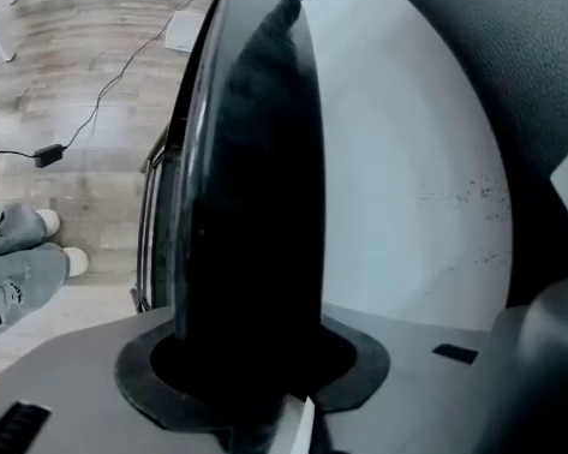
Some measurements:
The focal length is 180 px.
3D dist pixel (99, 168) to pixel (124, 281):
0.440 m.
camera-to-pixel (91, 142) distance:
0.407 m.
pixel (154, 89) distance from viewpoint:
0.519 m.
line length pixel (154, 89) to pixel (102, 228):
0.622 m.
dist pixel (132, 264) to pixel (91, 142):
0.510 m.
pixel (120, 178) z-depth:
0.486 m.
